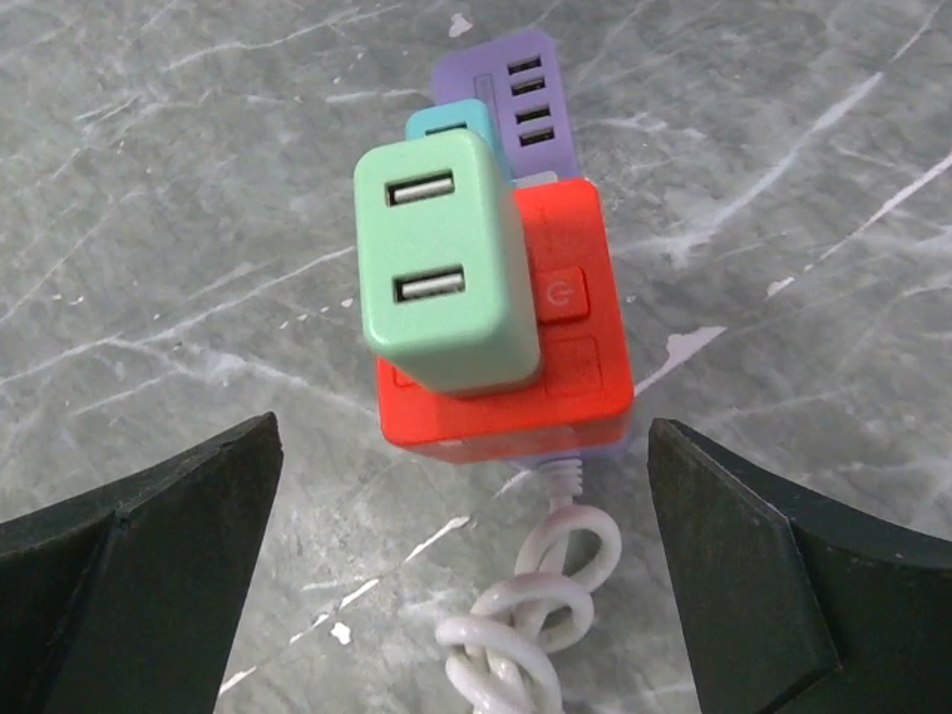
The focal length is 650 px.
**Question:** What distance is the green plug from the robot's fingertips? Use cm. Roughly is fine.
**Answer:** The Euclidean distance from the gripper fingertips to the green plug is 5 cm.

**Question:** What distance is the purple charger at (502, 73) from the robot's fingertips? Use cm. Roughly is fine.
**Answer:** The Euclidean distance from the gripper fingertips to the purple charger at (502, 73) is 15 cm.

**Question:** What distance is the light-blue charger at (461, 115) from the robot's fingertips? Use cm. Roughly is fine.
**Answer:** The Euclidean distance from the gripper fingertips to the light-blue charger at (461, 115) is 10 cm.

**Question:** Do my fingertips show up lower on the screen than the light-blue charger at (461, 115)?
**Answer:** Yes.

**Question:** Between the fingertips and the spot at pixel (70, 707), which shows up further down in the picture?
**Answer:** The spot at pixel (70, 707) is further down in the picture.

